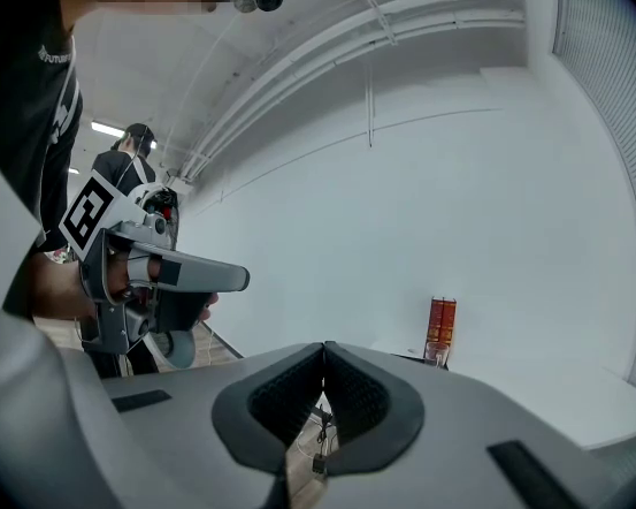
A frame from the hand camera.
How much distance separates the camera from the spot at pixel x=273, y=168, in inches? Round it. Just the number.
68

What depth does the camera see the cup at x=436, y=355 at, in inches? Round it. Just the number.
20

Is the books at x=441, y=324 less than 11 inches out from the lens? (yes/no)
no

